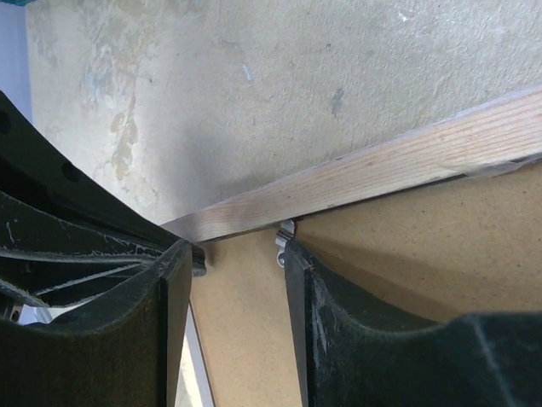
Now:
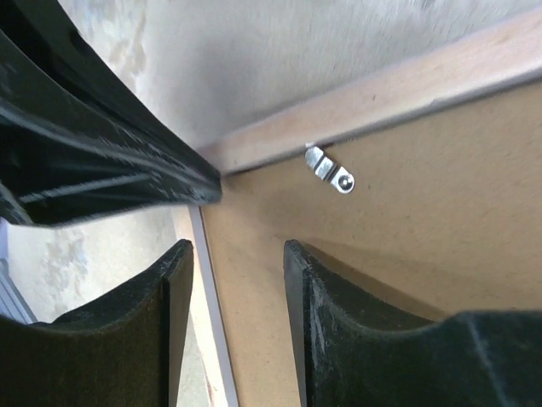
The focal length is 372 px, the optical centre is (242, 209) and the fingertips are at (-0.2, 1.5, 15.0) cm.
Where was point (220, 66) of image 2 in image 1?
[192, 143]
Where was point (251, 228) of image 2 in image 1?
[227, 290]
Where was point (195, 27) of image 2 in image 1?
[171, 109]
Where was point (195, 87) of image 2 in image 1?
[176, 159]
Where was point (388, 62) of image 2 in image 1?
[311, 156]
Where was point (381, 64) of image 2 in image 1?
[307, 157]
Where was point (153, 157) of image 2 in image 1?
[140, 254]
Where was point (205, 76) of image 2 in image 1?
[183, 151]
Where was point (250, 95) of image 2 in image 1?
[216, 172]
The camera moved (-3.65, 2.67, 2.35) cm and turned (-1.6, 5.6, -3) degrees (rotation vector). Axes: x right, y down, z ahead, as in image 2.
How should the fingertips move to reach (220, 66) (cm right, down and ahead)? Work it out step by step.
In image 1: (192, 143)
Lens distortion: small
Without the rotation = (192, 143) rotated by (1.6, -5.6, 3) degrees = (158, 127)
Shift in x = 158 − 220 = -62 px
Pixels from centre = 158 − 242 = -84 px
Depth = (focal length × move right − pixels from centre × move ahead) ÷ shift = (372 × (-3.65) − (-84) × 2.35) ÷ (-62) = (-1357.8 − (-197.4)) ÷ (-62) = -1160.4 ÷ (-62) = 18.7 cm
Right of the camera = (x − centre x) × depth ÷ focal length = (220 − 242) × 18.7 ÷ 372 = -1.1 cm
Down from the camera = (y − centre y) × depth ÷ focal length = (66 − 209) × 18.7 ÷ 372 = -7.2 cm
Offset = (right, down, depth) − fingertips = (-1.1, -7.2, 18.7) − (-0.2, 1.5, 15.0) = (-0.9, -8.7, 3.7) cm
Between the fingers? no
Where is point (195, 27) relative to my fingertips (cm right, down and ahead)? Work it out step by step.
In image 1: (171, 109)
Lens distortion: small
Without the rotation = (171, 109) rotated by (1.6, -5.6, 3) degrees = (138, 91)
Shift in y = 91 − 27 = 64 px
Pixels from centre = 91 − 209 = -118 px
Depth = (focal length × move down − pixels from centre × move ahead) ÷ shift = (372 × 2.67 − (-118) × 2.35) ÷ 64 = (993.24 − (-277.3)) ÷ 64 = 1270.54 ÷ 64 = 19.9 cm
Right of the camera = (x − centre x) × depth ÷ focal length = (195 − 242) × 19.9 ÷ 372 = -2.5 cm
Down from the camera = (y − centre y) × depth ÷ focal length = (27 − 209) × 19.9 ÷ 372 = -9.7 cm
Offset = (right, down, depth) − fingertips = (-2.5, -9.7, 19.9) − (-0.2, 1.5, 15.0) = (-2.3, -11.2, 4.9) cm
Between the fingers? no
